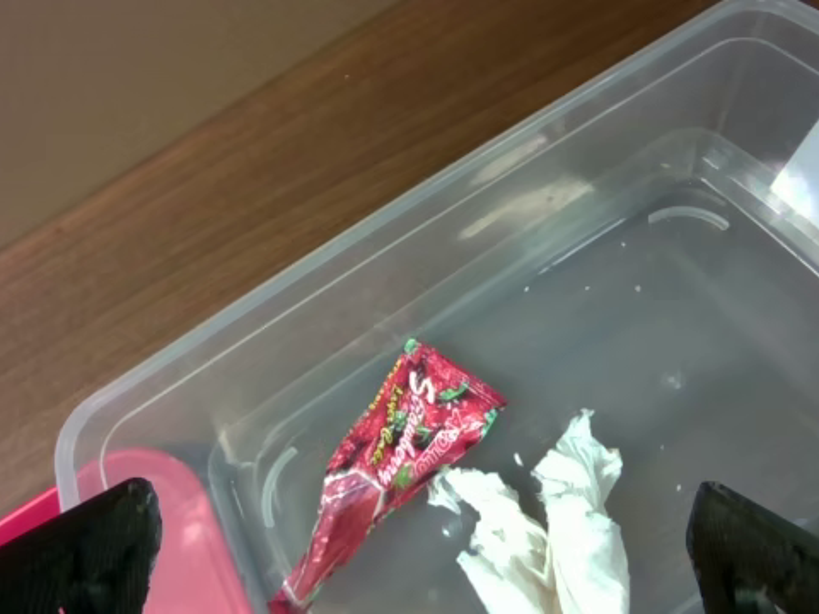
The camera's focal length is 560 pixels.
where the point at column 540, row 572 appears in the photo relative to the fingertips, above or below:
below
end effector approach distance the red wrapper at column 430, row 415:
14cm
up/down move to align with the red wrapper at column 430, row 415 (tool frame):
8cm down
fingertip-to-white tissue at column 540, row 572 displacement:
4cm right, 11cm down, 8cm forward
